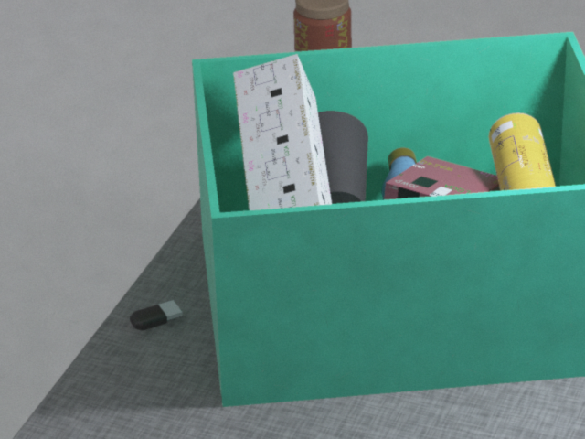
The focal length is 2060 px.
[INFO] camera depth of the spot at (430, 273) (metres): 1.9
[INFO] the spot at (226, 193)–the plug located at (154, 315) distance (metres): 0.2
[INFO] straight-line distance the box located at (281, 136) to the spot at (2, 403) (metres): 1.4
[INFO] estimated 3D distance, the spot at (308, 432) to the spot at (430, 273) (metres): 0.2
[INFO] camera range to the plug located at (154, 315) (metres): 2.1
